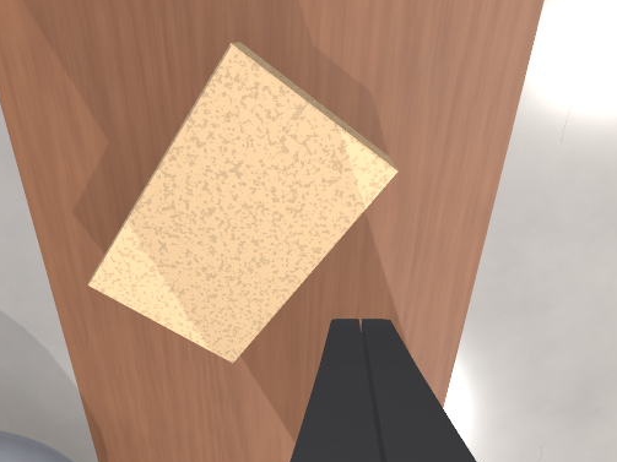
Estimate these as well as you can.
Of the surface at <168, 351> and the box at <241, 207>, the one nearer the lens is the box at <241, 207>.
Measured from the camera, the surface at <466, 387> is 23.4 cm away.
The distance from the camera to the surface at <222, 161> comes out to 15.6 cm.
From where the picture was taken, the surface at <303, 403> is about 24.0 cm away.
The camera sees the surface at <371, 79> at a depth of 16.4 cm.
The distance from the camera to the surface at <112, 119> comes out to 17.2 cm.
